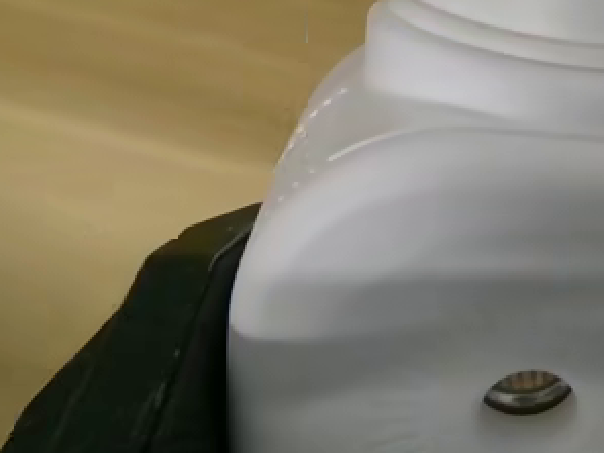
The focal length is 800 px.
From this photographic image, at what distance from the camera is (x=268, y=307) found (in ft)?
0.227

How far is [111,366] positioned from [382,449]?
2.5 cm

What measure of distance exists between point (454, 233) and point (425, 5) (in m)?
0.022

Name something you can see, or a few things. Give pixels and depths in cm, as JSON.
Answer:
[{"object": "heater", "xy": [545, 347], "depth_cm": 6.8}]

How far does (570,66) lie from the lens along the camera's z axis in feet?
0.201

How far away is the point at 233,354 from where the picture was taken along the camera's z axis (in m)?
0.073

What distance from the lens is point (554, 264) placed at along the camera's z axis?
0.064 m

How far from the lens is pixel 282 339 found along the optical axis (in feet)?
0.228

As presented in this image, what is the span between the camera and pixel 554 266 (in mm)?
64

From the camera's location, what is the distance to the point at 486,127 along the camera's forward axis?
64mm

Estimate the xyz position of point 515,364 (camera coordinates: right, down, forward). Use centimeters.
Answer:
(1.9, 1.2, 7.0)

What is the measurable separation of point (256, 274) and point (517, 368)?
0.024m

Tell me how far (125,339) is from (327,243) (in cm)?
1.9

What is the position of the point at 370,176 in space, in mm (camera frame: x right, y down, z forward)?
(5, -4, 64)

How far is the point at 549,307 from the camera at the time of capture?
0.066 metres
